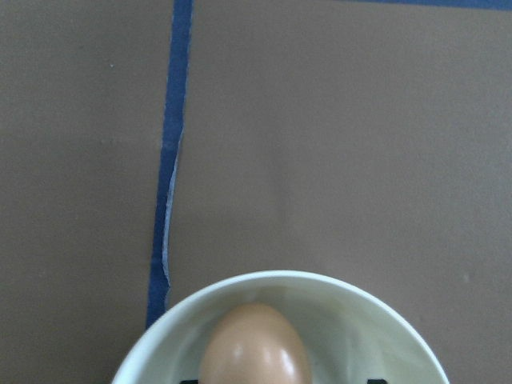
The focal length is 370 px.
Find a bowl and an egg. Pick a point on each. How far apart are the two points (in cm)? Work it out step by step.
Bowl: pixel (359, 320), depth: about 15.3 cm
Egg: pixel (254, 343), depth: about 13.7 cm
Offset in the image plane: about 4.3 cm
Depth offset = 15.3 - 13.7 = 1.6 cm
Total distance = sqrt(offset in the image plane^2 + depth offset^2) = sqrt(4.3^2 + 1.6^2) = 4.6 cm
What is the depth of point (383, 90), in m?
0.18
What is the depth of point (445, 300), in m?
0.17
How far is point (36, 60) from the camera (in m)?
0.19
